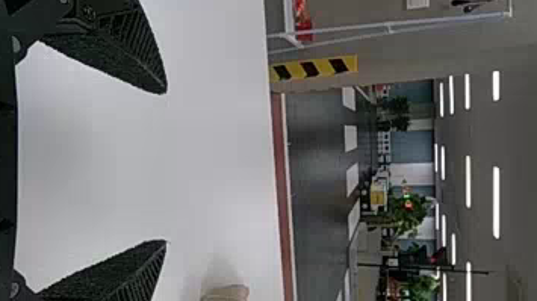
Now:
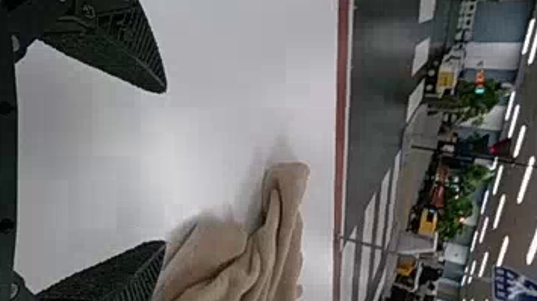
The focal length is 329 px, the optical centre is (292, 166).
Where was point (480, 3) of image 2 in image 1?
[392, 133]
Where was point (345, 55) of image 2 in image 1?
[284, 184]
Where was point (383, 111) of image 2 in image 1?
[326, 230]
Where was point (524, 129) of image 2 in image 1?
[454, 236]
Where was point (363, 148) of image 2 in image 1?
[311, 272]
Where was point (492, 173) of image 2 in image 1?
[438, 282]
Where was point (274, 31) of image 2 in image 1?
[220, 193]
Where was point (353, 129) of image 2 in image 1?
[299, 253]
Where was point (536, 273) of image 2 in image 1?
out of view
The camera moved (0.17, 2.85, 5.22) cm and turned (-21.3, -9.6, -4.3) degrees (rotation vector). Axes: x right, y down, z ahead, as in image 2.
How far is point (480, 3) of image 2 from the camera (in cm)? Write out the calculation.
In image 1: (392, 133)
Lens distortion: small
Corrected for the turn = (392, 133) rotated by (21.3, 9.6, 4.3) degrees = (481, 2)
Parallax in x = 481 − 480 = 1 px, too small to triangulate
Estimated depth ≈ 1257.7 cm
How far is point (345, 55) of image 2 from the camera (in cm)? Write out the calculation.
In image 1: (284, 184)
Lens distortion: small
Corrected for the turn = (284, 184) rotated by (21.3, 9.6, 4.3) degrees = (345, 59)
Parallax in y = 59 − 55 = 4 px, too small to triangulate
Estimated depth ≈ 286.0 cm
